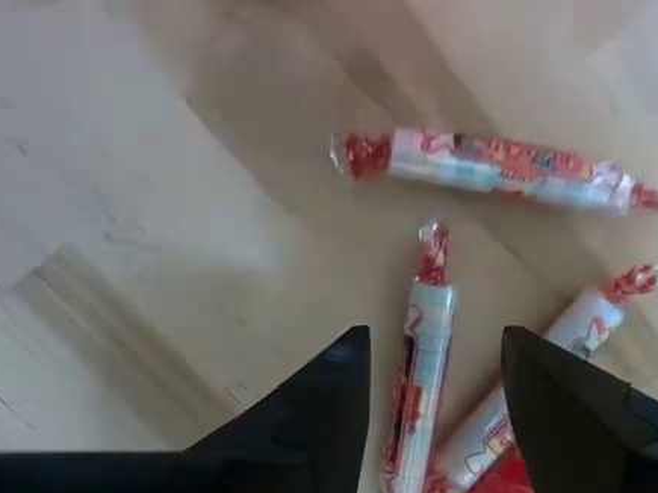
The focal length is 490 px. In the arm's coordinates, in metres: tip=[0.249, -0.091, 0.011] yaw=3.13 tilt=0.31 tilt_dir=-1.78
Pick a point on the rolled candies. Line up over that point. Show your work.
Rolled candies: pixel (419, 389)
Spot straight below the gripper: (437, 337)
Gap right in the image ~ -0.004 m
Gap up in the image ~ -0.013 m
Image right, in the arm's axes = (cos(yaw), sin(yaw)) = (cos(3.13), sin(3.13)) = (-1.000, 0.012)
Image up, in the arm's axes = (-sin(yaw), cos(yaw)) = (-0.012, -1.000)
Move = gap right * image right + gap up * image up = -0.004 * (-1.000, 0.012) + (-0.013) * (-0.012, -1.000) = (0.004, 0.013) m
Target = tip + move = (0.249, -0.091) + (0.004, 0.013) = (0.253, -0.078) m
Distance to move = sqrt(0.004**2 + 0.013**2) = 0.014 m
Lined up to begin with (within 0.02 m)? 0.014 < 0.02, so yes
